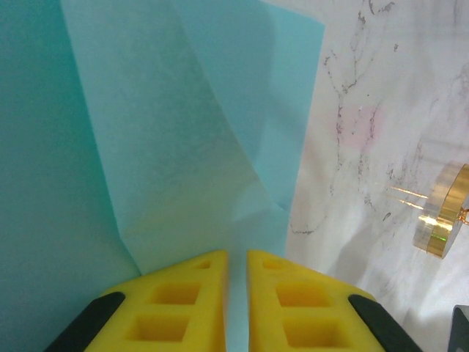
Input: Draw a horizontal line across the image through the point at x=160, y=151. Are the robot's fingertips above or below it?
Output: below
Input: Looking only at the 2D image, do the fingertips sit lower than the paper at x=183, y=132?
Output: yes
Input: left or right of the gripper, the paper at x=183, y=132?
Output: left
